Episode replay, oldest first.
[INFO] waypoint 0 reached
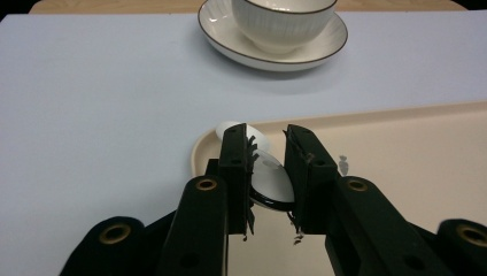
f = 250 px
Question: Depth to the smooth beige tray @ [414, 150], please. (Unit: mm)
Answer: 230 mm

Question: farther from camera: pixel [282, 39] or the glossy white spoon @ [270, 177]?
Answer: pixel [282, 39]

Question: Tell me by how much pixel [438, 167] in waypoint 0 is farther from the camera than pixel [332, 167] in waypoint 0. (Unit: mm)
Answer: 143 mm

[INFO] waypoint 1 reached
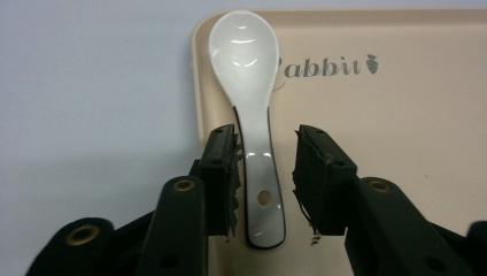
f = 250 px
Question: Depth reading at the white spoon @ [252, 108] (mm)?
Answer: 127 mm

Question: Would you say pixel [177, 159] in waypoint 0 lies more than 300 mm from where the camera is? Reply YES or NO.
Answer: NO

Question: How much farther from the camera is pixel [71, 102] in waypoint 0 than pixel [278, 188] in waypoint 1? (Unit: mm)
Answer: 128 mm

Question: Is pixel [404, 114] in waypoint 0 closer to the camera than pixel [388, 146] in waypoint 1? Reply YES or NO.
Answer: NO

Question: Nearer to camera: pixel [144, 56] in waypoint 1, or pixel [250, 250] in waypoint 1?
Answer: pixel [250, 250] in waypoint 1

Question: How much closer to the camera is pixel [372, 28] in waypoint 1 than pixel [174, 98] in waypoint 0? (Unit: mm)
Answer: 50 mm

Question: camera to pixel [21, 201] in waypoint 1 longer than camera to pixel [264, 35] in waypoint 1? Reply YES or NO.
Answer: NO

